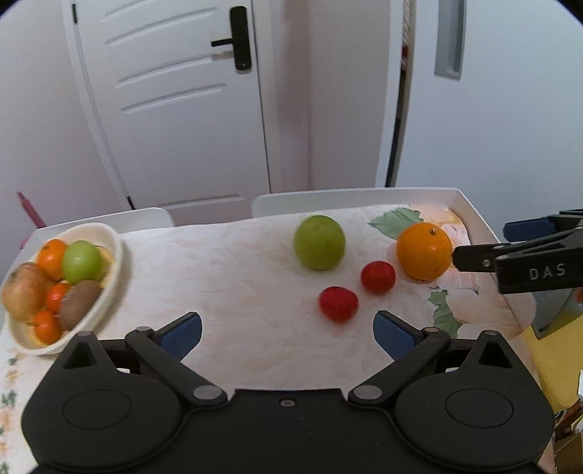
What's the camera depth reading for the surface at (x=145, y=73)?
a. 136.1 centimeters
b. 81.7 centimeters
b. 81.7 centimeters
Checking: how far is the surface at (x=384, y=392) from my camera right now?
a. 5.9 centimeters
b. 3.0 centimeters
a. 5.9 centimeters
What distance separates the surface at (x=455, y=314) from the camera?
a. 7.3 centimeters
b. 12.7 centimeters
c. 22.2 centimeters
c. 22.2 centimeters
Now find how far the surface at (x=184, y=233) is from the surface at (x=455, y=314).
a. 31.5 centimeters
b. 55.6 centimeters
a. 31.5 centimeters
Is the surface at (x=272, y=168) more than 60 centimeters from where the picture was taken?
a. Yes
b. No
a. Yes
